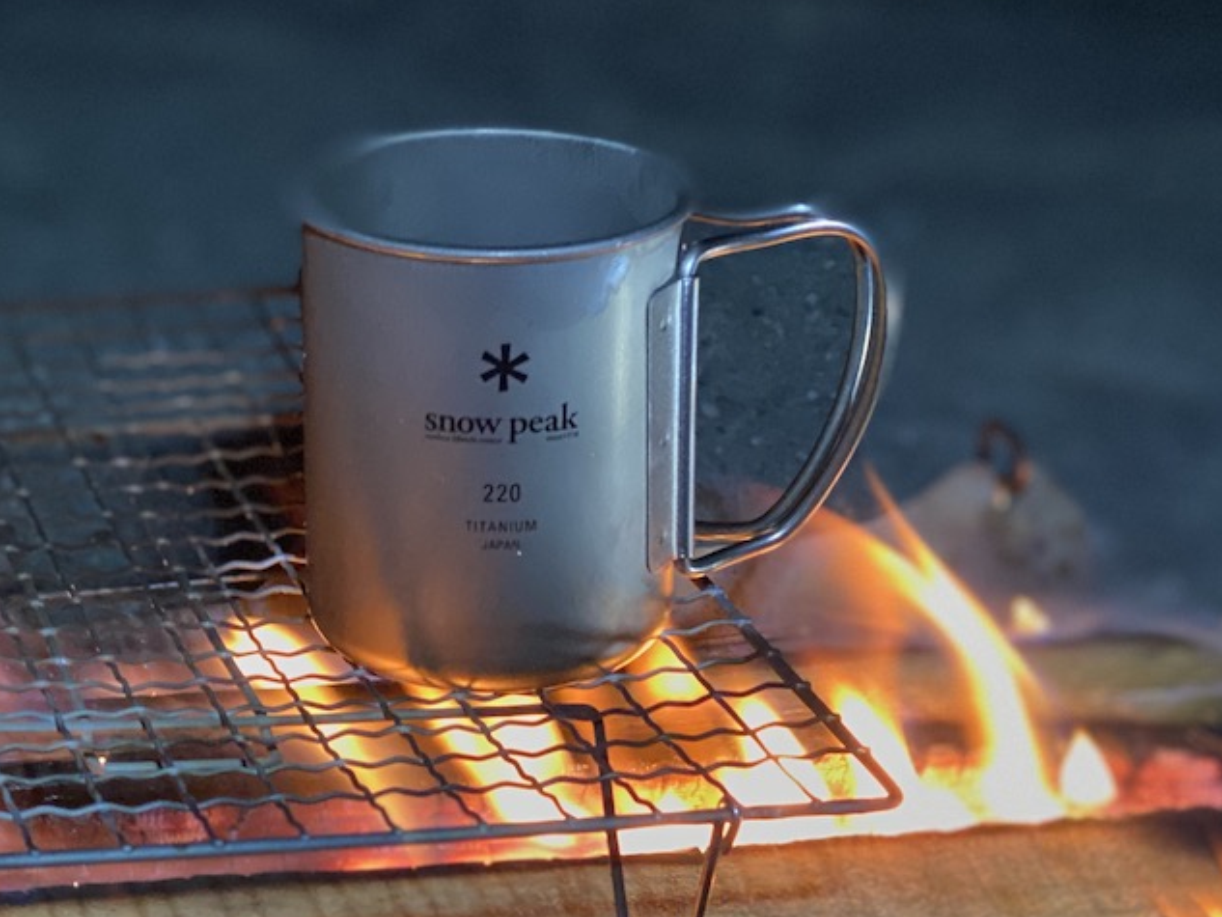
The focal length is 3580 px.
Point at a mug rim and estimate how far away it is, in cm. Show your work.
Location: (475, 251)
Opposite edges: (304, 201), (688, 195)
Apparent size = √((688 - 304)² + (201 - 195)²) = 384 px
True size ≈ 6.2 cm
Distance = focal length × true size / apparent size = 3580 × 6.2 / 384 = 57.8 cm
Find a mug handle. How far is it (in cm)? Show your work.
Location: (848, 396)
Opposite edges: (746, 558), (802, 205)
Apparent size = √((802 - 746)² + (558 - 205)²) = 357 px
True size ≈ 5.8 cm
Distance = focal length × true size / apparent size = 3580 × 5.8 / 357 = 58.2 cm
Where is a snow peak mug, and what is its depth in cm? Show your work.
Location: (526, 402)
Opposite edges: (446, 680), (595, 138)
Apparent size = √((595 - 446)² + (680 - 138)²) = 562 px
True size ≈ 9.0 cm
Distance = focal length × true size / apparent size = 3580 × 9.0 / 562 = 57.3 cm
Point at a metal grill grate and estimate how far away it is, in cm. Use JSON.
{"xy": [26, 628], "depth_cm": 63.2}
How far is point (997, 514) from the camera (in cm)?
78.2
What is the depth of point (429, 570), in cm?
57.4
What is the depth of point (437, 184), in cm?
60.5
